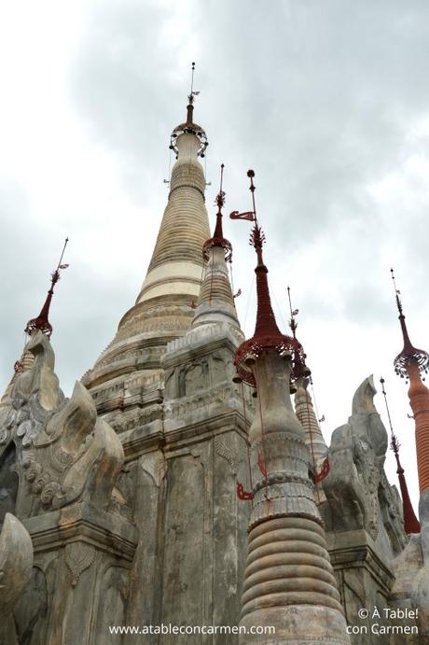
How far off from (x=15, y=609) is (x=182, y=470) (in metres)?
2.89

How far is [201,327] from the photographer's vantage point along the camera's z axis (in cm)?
1118

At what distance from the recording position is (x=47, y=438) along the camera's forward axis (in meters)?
9.30

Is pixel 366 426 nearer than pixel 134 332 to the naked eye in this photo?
Yes

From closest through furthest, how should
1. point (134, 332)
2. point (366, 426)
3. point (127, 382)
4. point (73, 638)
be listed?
point (73, 638) → point (366, 426) → point (127, 382) → point (134, 332)

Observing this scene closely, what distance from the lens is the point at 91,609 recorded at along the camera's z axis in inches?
298

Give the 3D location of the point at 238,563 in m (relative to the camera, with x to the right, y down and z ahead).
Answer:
(0.30, 3.04, 7.74)

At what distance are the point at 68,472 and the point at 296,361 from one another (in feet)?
12.1

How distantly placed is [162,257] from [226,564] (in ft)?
36.9

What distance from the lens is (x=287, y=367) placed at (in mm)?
7023

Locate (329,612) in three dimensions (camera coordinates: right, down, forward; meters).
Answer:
(0.97, 2.44, 5.16)

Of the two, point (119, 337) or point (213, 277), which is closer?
point (213, 277)

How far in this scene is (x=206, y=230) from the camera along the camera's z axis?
19.0 meters

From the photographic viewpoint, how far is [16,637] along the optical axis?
7.31 meters

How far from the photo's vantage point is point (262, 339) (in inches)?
274

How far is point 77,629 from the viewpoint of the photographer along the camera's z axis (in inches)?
287

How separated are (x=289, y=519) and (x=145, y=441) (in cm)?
439

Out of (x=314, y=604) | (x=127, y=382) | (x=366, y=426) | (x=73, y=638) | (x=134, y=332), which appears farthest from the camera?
(x=134, y=332)

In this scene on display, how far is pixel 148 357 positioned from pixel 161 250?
5584mm

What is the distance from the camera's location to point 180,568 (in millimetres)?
8266

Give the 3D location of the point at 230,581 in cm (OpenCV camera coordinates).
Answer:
(20, 321, 761)

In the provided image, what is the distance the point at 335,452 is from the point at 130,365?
5968mm

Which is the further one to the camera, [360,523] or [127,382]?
[127,382]
